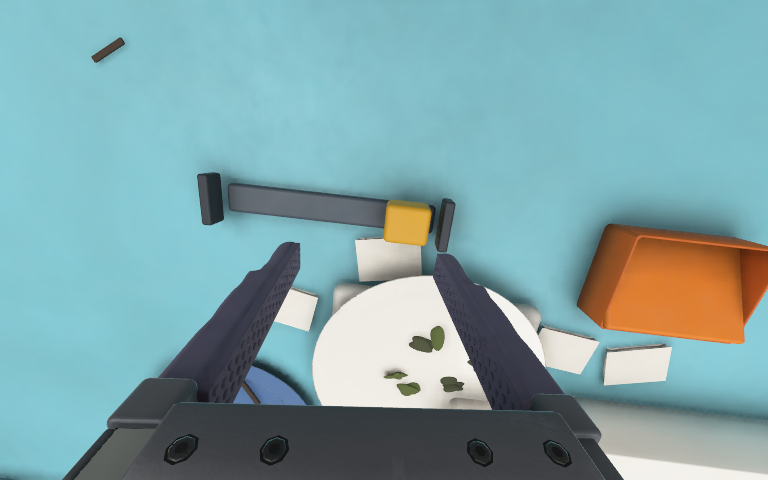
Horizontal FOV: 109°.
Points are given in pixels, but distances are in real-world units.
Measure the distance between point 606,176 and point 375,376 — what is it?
39.0cm

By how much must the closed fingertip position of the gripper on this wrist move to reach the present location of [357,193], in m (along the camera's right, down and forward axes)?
(-0.024, -0.071, 0.180)

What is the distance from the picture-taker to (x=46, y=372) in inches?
18.56

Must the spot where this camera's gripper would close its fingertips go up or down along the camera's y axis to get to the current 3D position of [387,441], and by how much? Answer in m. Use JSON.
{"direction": "down", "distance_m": 0.025}

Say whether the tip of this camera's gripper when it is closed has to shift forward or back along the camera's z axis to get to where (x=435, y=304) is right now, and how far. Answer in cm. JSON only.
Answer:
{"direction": "forward", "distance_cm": 18.5}

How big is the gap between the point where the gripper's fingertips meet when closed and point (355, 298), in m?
0.19

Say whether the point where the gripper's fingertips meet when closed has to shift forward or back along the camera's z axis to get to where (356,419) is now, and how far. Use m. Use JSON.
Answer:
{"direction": "back", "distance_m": 0.113}

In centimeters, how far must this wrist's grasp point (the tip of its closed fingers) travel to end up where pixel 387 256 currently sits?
19.6

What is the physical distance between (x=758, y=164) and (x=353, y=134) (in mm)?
461

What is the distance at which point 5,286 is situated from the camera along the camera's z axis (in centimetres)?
42.0

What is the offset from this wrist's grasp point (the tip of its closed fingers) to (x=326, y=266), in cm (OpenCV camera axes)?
(-7.0, 2.4, 21.4)

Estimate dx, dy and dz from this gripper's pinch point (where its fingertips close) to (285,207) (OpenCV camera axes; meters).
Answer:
(-0.114, -0.053, 0.177)

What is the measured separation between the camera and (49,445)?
0.53m

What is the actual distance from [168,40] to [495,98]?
14.43 inches

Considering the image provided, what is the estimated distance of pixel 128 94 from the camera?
0.33 m

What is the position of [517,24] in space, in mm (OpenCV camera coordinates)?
(137, -221, 284)

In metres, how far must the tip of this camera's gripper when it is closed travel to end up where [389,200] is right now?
0.18

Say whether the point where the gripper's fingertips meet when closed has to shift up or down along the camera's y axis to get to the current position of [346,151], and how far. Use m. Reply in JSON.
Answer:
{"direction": "up", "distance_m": 0.119}

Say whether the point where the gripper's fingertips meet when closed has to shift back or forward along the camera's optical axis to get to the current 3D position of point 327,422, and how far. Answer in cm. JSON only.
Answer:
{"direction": "back", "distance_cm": 11.4}

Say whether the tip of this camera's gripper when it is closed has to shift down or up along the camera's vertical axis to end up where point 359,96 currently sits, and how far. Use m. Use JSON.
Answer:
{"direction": "up", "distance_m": 0.175}
